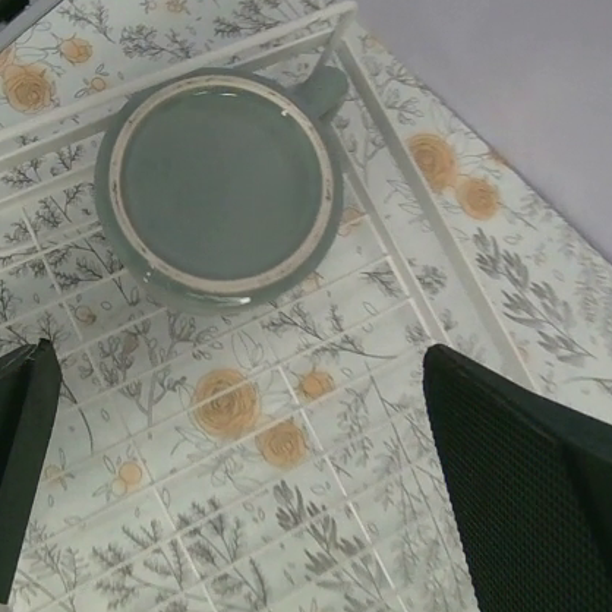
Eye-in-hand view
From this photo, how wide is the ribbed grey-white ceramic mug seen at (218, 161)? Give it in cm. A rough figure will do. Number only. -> 10
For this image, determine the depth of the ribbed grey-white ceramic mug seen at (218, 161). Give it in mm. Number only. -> 255
